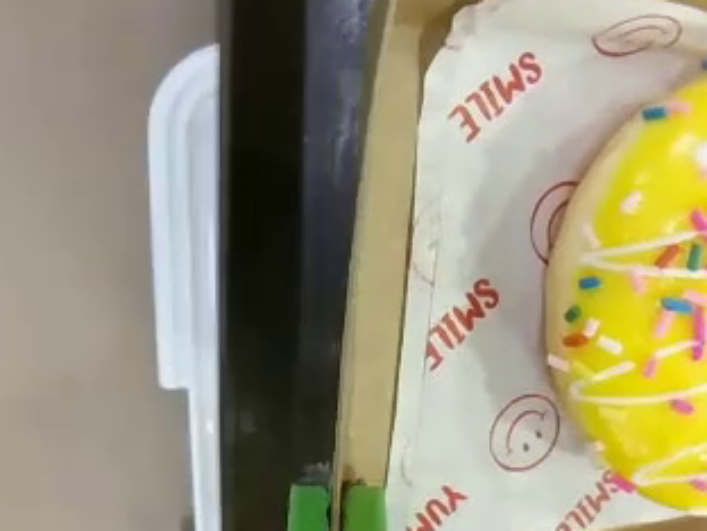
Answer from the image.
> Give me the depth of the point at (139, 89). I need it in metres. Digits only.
0.42
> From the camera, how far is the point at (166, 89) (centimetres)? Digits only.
39
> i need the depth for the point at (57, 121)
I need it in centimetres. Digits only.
42
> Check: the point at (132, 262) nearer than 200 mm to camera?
Nope.
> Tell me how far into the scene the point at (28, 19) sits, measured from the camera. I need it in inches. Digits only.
16
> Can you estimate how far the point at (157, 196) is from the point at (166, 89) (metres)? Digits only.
0.05
